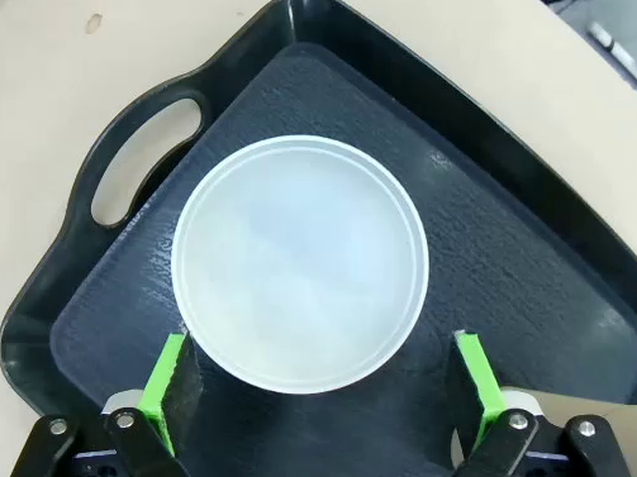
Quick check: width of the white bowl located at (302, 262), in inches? 4.5 in
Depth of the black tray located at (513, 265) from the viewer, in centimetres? 26.8 cm
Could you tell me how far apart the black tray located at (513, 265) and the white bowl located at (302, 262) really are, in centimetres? 13.4 cm
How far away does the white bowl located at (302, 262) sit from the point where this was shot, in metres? 0.242 m
